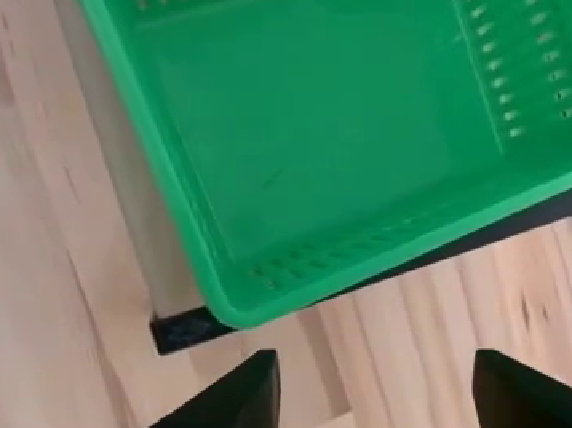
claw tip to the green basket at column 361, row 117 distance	5.1in
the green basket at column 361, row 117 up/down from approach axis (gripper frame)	1.7in up
